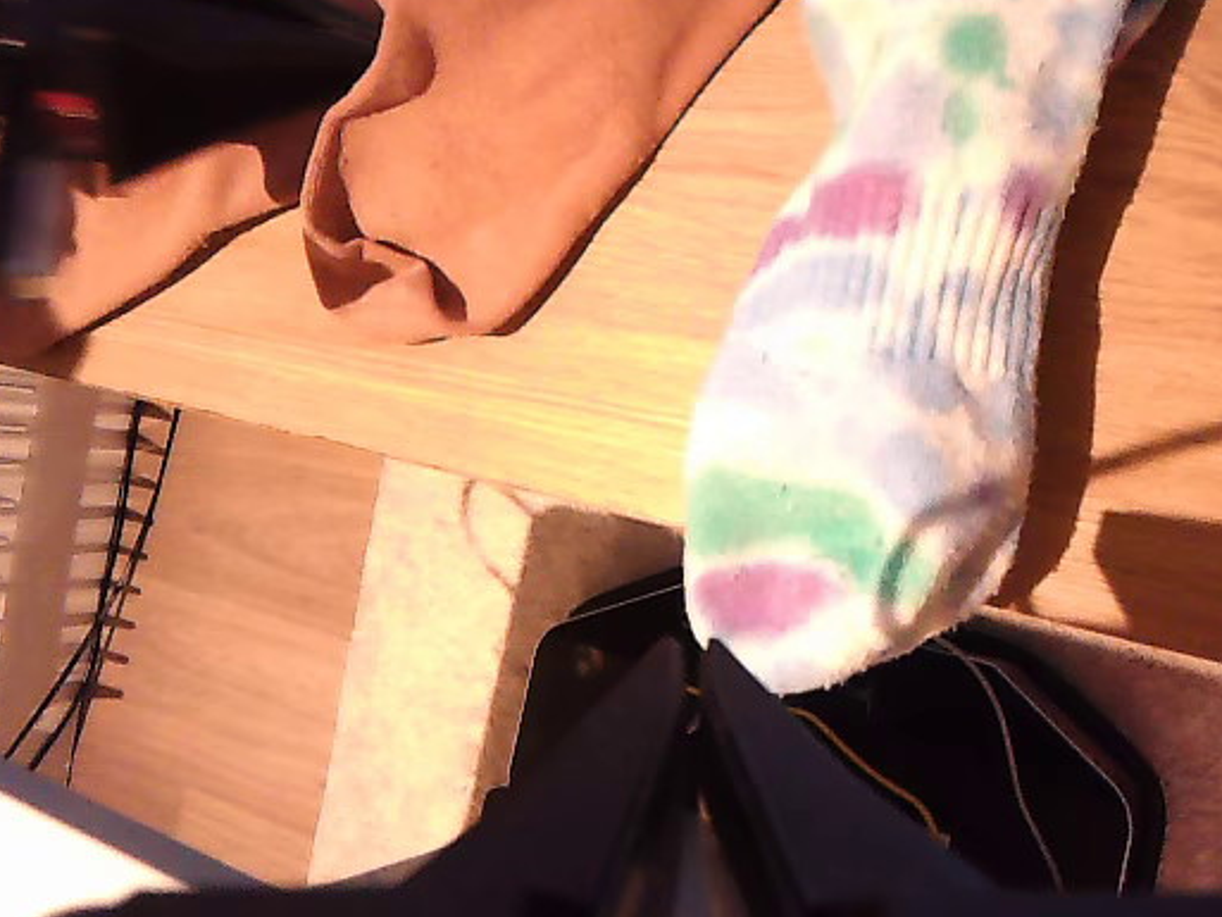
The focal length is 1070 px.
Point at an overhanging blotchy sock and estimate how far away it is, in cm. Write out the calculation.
Position in the image: (861, 439)
Opposite edges: (770, 237), (1044, 296)
Span in the image = √((1044 - 770)² + (296 - 237)²) = 280 px
Actual span ≈ 5.7 cm
Depth = focal length · actual span / span in the image = 1070 · 5.7 / 280 = 21.8 cm
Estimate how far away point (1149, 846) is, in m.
0.88
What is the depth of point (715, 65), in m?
0.28
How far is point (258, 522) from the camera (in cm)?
131.7
